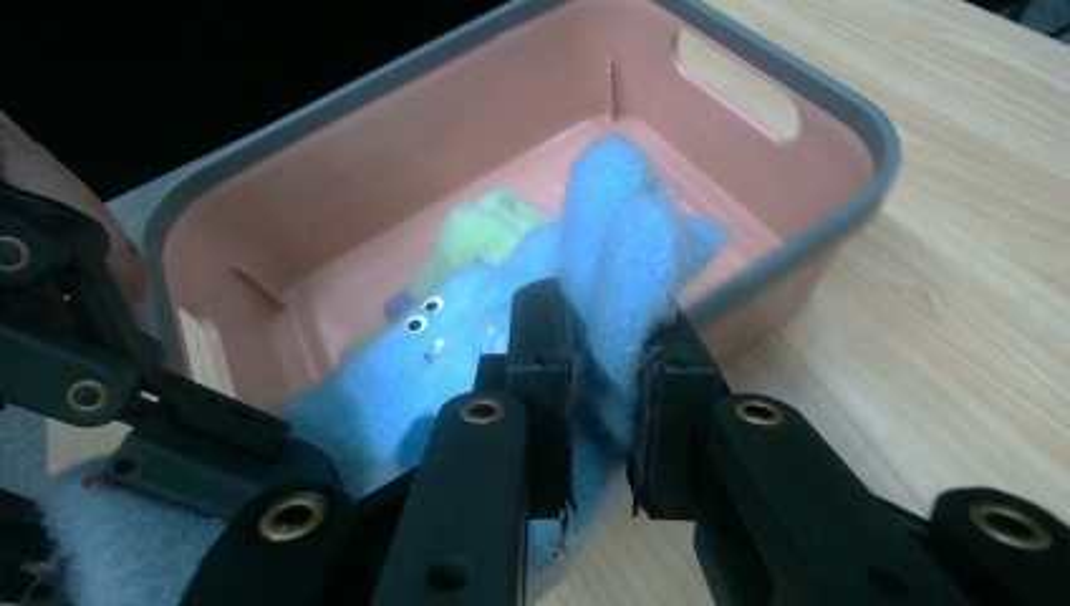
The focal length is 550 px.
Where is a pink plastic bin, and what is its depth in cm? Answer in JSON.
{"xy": [291, 236], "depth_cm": 29.3}
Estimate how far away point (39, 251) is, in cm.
7.6
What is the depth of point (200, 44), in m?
0.38
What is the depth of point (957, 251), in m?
0.26
